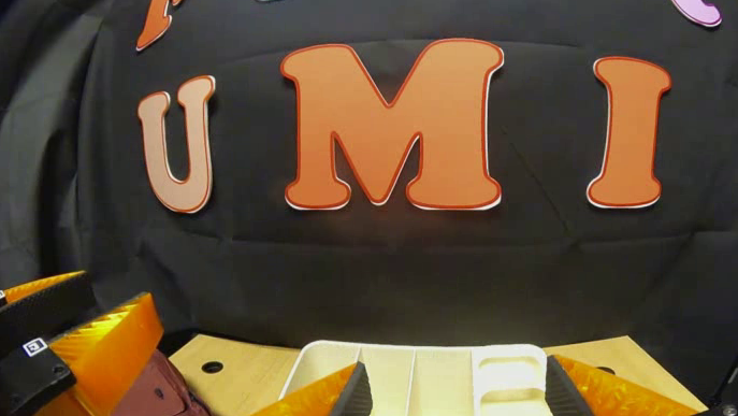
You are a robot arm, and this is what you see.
Q: Estimate the depth separation of the spot at pixel 196,283 relative to the spot at pixel 703,181.
A: 33.6 centimeters
Q: At what distance from the camera does the spot at pixel 669,321 appear?
A: 49.7 centimeters
Q: closest to cam between the spot at pixel 303,234 and the spot at pixel 501,149?
A: the spot at pixel 501,149
Q: I'd like the distance from the camera to the spot at pixel 331,163.
A: 56.2 centimeters
Q: I'm wondering how far the spot at pixel 703,181 is from the spot at pixel 501,149.
A: 40.9 centimeters
Q: Can you tell how far the spot at pixel 689,341 is from the camera?
A: 48.5 centimeters
